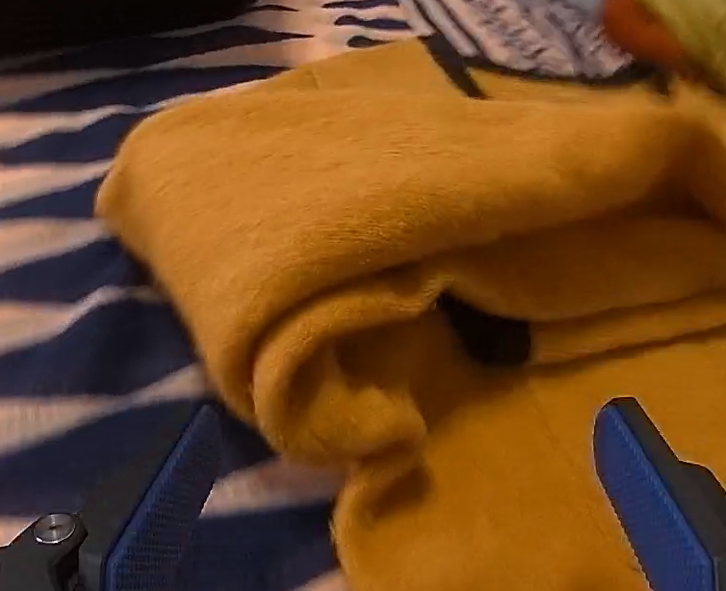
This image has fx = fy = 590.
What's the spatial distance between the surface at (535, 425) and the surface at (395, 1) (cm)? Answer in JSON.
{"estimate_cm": 31.7}
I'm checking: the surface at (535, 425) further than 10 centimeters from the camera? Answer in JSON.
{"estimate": true}
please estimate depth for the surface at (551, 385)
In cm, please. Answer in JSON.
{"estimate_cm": 18.7}
